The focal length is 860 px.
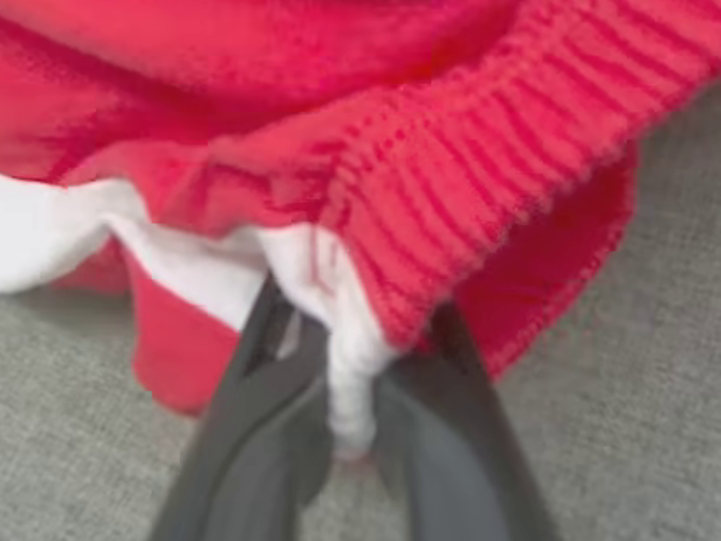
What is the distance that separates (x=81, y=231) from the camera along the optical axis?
6.23 inches

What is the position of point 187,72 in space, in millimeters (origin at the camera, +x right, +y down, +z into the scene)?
(-27, -31, 132)

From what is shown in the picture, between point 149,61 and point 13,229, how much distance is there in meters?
0.062

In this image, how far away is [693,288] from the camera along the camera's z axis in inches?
5.62

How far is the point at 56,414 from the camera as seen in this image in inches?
6.83

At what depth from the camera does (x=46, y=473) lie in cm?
16.9

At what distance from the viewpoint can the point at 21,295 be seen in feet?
0.624

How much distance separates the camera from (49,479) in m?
0.168

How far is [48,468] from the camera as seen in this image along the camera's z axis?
0.169 m

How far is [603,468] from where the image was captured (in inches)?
5.34

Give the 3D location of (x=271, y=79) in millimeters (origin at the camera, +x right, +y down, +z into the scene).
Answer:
(-13, -28, 125)

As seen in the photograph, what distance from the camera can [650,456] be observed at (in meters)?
0.134

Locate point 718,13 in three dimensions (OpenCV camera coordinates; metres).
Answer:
(0.033, -0.024, 0.078)
